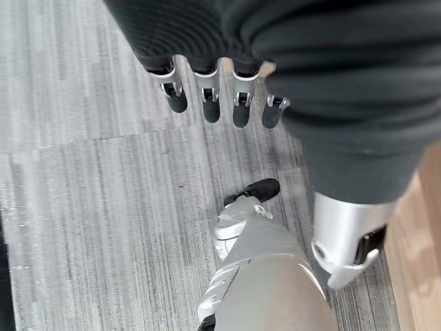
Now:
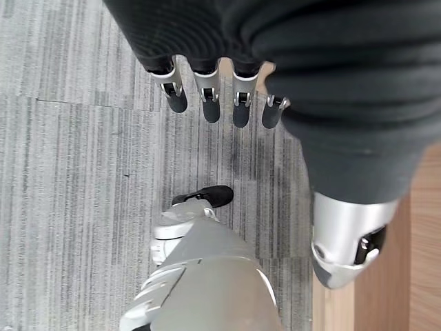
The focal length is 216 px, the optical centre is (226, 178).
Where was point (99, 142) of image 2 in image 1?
[154, 163]
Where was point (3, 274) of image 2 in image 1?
[102, 286]
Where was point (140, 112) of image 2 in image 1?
[180, 129]
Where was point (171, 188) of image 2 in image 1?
[220, 191]
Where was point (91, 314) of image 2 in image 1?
[176, 312]
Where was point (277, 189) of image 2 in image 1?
hidden
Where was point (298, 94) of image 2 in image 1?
on the gripper
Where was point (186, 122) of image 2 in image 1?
[221, 128]
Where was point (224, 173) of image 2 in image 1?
[266, 166]
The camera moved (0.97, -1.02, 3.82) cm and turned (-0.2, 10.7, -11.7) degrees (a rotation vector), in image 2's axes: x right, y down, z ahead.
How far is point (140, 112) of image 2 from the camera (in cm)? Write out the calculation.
Same point in image 1: (180, 129)
Lens distortion: small
Without the rotation = (180, 129) rotated by (0.2, -10.7, 11.7) degrees = (148, 112)
Disparity in x = 148 - 140 = 8 px, too small to triangulate
Depth by eye: about 62.0 cm
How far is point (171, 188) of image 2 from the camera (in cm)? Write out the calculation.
Same point in image 1: (220, 191)
Lens distortion: small
Without the rotation = (220, 191) rotated by (0.2, -10.7, 11.7) degrees = (177, 185)
Disparity in x = 177 - 171 = 6 px, too small to triangulate
Depth by eye: about 62.9 cm
